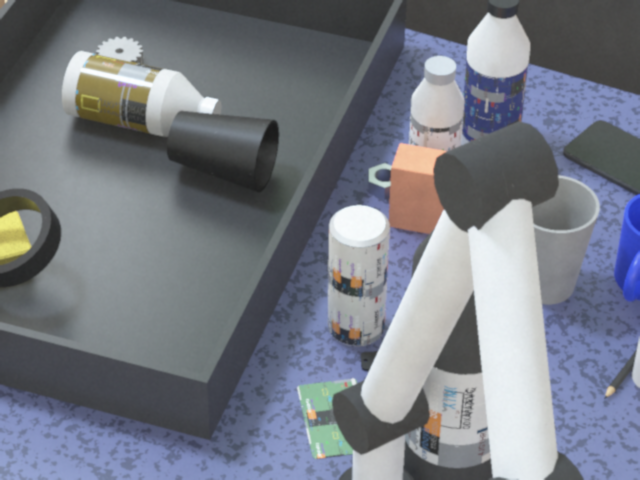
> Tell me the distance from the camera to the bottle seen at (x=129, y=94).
approx. 1.77 meters
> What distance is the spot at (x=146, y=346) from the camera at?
approx. 1.59 meters
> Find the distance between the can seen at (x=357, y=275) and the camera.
approx. 1.53 meters
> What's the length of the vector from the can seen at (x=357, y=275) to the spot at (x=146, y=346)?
approx. 0.21 meters
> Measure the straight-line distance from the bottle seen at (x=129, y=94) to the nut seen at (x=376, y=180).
approx. 0.27 meters
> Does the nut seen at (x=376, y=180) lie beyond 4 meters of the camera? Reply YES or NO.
NO
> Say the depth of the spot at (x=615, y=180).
approx. 1.76 meters
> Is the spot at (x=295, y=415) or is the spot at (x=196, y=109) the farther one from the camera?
the spot at (x=196, y=109)
